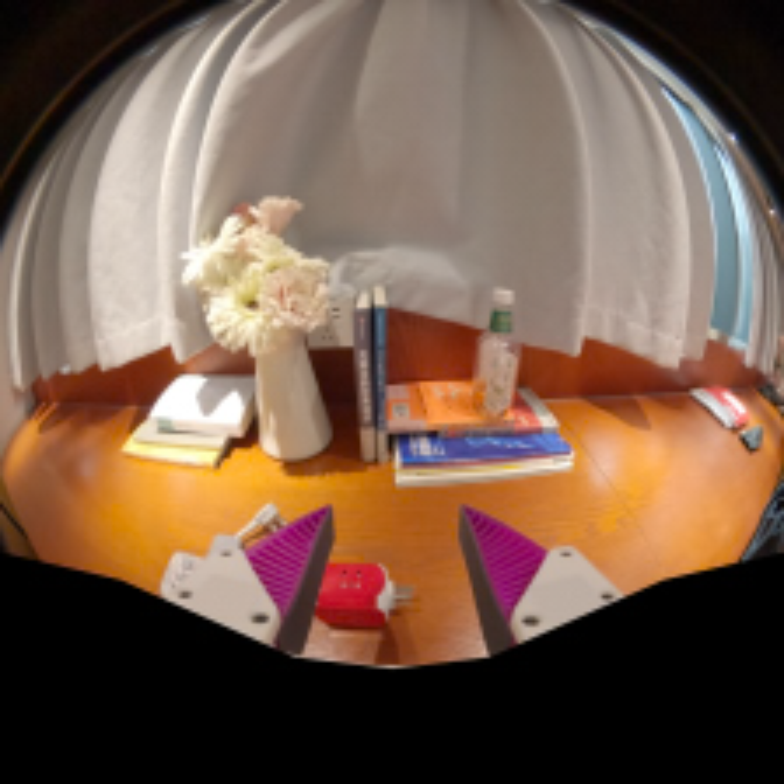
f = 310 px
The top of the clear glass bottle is 24.0 cm above the table.
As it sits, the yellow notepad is 2.2 cm tall.
